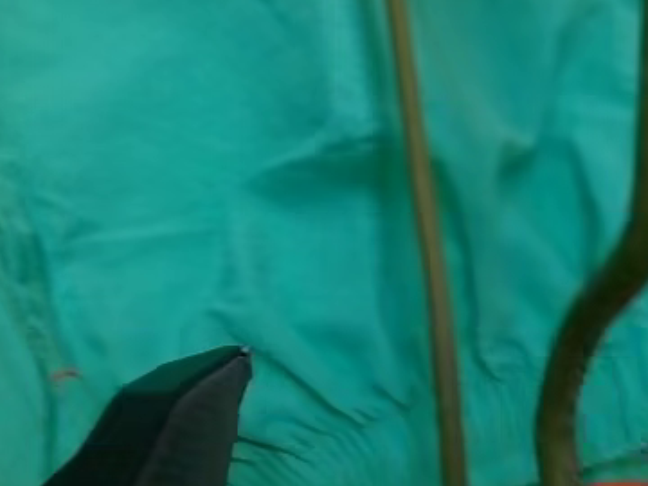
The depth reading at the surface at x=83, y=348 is 14.4 cm.
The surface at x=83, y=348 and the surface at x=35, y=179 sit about 3.7 cm from each other.
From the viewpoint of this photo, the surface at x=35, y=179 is 15.3 cm away.
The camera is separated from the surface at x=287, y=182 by 16.5 cm.
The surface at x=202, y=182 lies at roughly 16.3 cm from the camera.
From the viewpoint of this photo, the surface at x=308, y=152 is 16.6 cm away.
